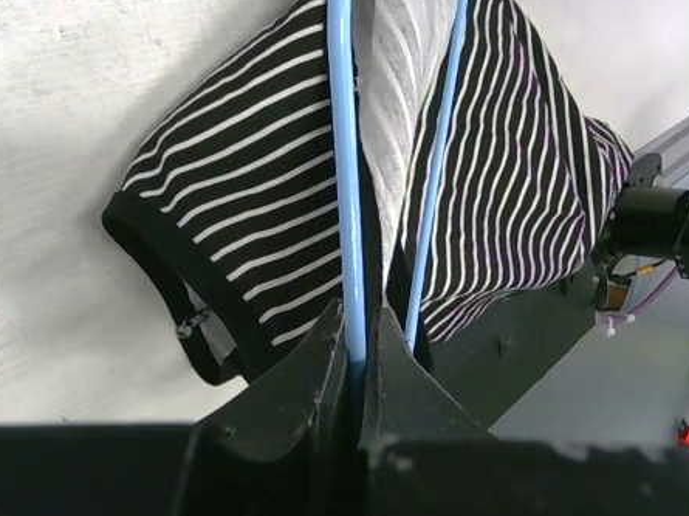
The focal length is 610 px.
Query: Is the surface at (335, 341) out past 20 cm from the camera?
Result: no
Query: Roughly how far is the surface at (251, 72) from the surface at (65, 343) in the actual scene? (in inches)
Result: It's about 5.2 in.
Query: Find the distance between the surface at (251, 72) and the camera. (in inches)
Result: Somewhere near 9.9 in.
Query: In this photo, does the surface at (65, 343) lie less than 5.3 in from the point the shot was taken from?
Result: no
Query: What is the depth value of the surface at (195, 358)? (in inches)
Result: 10.8 in, roughly.
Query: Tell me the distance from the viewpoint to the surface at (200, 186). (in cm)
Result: It's about 23.6 cm away.
